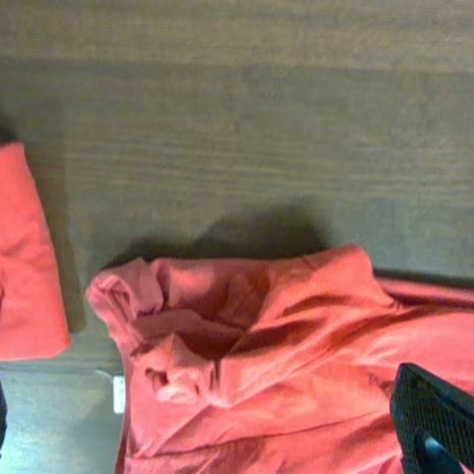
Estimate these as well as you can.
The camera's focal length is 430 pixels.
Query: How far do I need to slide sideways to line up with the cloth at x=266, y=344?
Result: right: 0.046 meters
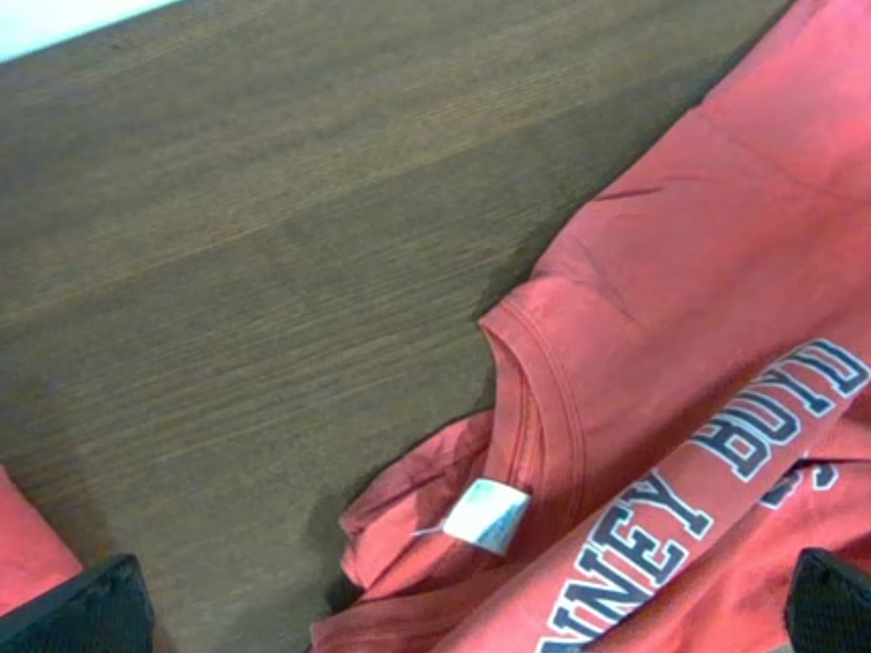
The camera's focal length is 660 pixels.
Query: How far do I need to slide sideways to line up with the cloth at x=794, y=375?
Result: right: 0.154 meters
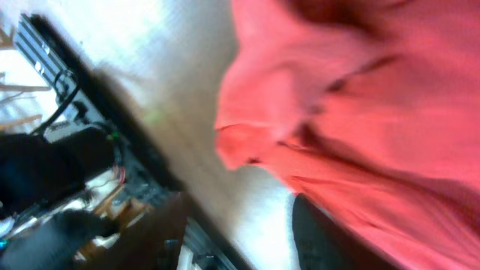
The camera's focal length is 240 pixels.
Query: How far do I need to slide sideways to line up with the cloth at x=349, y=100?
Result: right: 0.093 meters
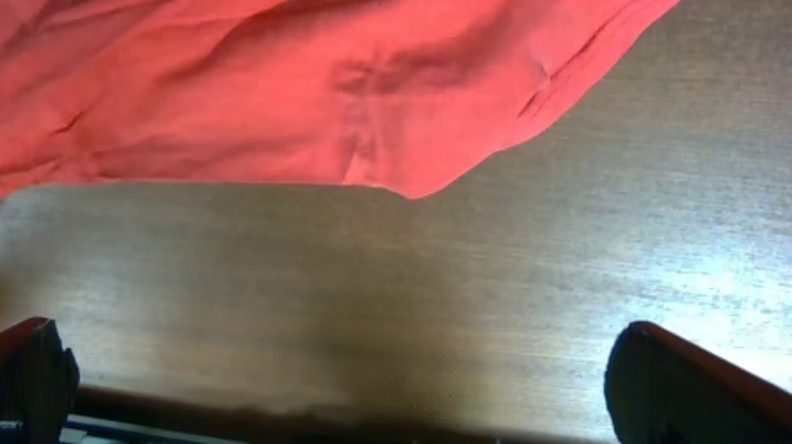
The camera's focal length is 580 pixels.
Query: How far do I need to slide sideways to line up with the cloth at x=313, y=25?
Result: left: 0.013 meters
